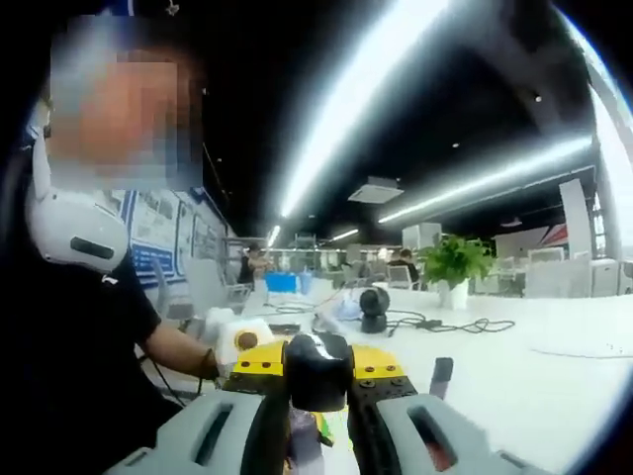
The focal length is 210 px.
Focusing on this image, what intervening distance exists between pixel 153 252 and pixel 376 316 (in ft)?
7.060

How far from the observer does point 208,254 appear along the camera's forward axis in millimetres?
3648

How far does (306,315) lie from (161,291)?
145.0 centimetres

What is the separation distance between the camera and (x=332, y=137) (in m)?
2.357

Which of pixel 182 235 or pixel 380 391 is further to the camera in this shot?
pixel 182 235

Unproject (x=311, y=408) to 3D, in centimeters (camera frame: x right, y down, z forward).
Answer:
(-0.8, 8.4, 8.2)

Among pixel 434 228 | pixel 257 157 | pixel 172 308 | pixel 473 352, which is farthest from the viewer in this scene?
pixel 434 228

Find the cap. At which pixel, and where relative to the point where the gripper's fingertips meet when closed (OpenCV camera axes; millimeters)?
[316,368], offset (-16, 0, -47)

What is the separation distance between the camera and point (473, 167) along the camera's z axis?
9.160 feet

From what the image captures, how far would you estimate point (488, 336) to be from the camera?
0.380 metres

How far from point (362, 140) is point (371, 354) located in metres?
2.933

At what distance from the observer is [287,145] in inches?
106.10

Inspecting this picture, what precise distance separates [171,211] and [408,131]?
3.150 m

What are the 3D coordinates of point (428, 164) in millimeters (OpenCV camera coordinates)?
(1696, -1307, 3012)

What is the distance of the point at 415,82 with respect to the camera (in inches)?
58.63

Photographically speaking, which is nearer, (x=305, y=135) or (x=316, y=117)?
(x=316, y=117)

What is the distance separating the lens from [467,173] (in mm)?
3001

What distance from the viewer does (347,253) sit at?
5621 millimetres
